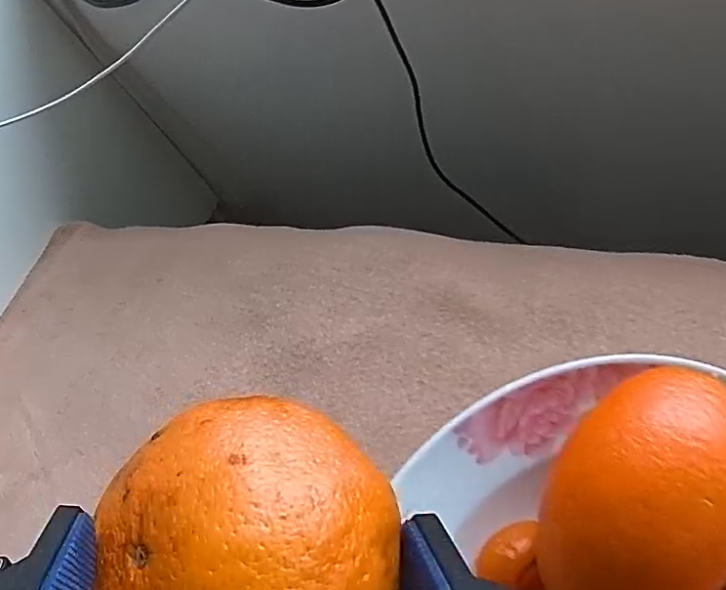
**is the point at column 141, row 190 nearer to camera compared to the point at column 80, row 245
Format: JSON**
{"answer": false}

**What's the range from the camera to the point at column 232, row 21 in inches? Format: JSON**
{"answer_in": 15.0}

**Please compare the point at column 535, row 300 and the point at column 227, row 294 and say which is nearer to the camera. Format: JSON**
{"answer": "point at column 535, row 300"}

